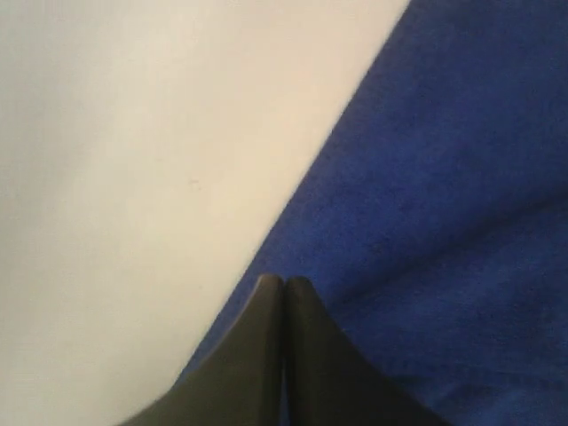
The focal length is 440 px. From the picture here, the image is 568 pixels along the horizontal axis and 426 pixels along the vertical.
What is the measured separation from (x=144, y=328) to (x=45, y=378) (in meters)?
0.051

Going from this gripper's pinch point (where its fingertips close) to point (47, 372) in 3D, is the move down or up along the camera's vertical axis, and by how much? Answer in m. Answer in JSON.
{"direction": "down", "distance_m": 0.045}

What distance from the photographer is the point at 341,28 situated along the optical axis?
160mm

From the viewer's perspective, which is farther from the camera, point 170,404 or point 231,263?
point 231,263

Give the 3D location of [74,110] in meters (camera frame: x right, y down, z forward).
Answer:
(-0.083, -0.033, 0.177)

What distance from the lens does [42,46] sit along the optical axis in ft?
0.576

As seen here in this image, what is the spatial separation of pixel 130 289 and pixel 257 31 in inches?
4.52

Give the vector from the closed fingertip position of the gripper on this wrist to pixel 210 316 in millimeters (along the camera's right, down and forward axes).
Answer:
(-29, 18, 58)

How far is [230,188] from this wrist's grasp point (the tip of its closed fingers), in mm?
64

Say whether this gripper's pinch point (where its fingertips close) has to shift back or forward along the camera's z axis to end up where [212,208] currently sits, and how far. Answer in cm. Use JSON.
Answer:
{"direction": "forward", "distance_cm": 5.2}

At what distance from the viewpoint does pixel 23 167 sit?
181mm

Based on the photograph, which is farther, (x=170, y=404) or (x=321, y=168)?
(x=321, y=168)

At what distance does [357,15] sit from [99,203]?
124 millimetres

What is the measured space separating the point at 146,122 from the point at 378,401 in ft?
0.463

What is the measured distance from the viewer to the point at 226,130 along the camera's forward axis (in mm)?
170

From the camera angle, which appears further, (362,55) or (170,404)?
(362,55)

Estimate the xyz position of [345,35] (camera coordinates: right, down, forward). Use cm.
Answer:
(2.3, -5.7, 16.0)

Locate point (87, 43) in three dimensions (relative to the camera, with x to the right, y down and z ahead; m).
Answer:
(-0.077, -0.059, 0.173)

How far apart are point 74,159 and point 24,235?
3.9 centimetres

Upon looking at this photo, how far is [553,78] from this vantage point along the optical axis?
0.144 m

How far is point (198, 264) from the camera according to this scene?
0.176 m

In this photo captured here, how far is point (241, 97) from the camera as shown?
6.61 inches

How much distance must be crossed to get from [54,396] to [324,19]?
0.191 m

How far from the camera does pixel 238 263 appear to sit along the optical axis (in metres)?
0.174

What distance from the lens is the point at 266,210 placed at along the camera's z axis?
17.1 centimetres
